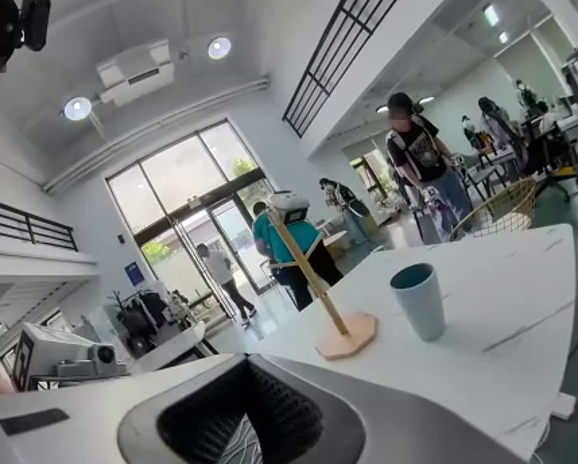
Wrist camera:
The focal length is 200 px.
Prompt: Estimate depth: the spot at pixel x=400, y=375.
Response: 0.27 m.

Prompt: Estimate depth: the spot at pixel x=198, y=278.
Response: 3.84 m.

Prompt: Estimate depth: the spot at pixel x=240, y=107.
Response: 4.66 m.

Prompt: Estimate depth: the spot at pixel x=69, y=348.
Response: 0.10 m.

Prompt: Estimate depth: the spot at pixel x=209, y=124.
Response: 4.55 m.

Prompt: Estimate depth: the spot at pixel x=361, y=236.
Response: 3.96 m.

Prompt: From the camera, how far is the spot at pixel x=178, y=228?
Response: 3.90 m.

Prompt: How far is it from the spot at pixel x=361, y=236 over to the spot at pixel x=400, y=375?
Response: 3.89 m.

